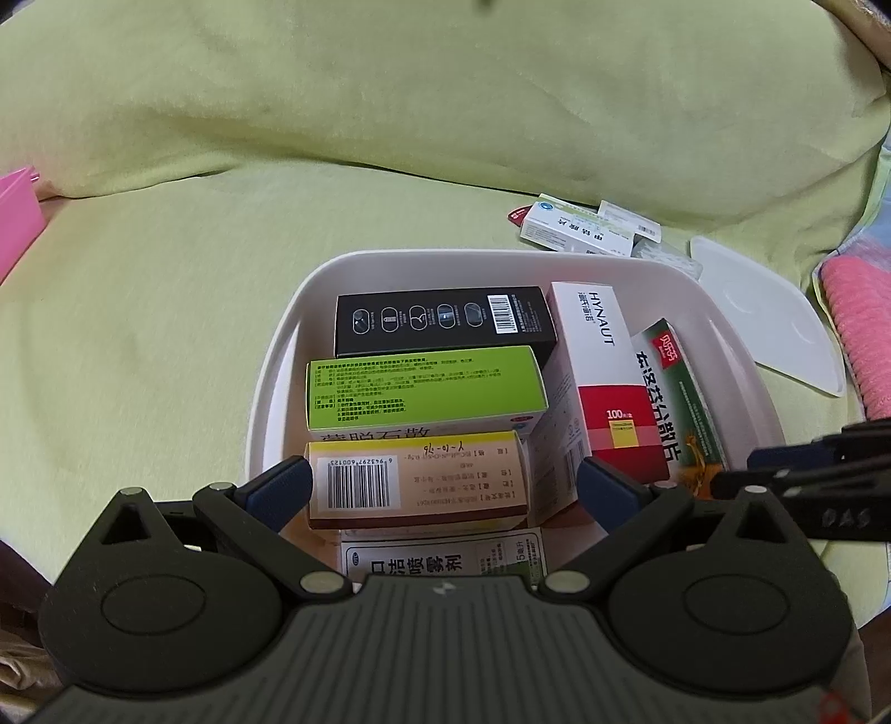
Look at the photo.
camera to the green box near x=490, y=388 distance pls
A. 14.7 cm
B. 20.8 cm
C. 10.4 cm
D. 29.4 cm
B
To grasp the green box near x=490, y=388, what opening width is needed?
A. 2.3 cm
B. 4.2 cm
B
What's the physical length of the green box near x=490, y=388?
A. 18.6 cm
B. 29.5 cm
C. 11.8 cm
C
